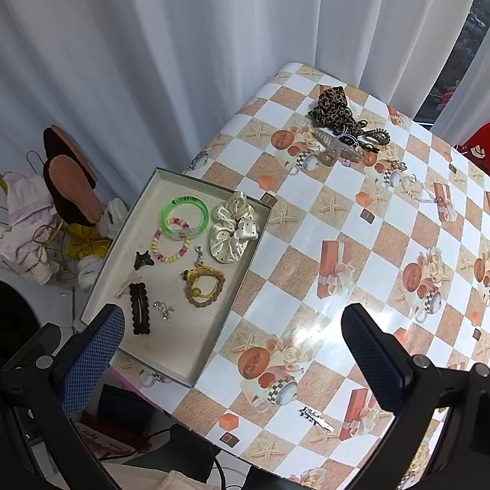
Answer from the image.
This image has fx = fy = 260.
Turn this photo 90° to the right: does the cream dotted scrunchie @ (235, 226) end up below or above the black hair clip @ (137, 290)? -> Below.
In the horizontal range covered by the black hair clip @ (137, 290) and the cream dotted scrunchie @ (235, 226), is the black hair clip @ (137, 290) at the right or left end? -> Left.
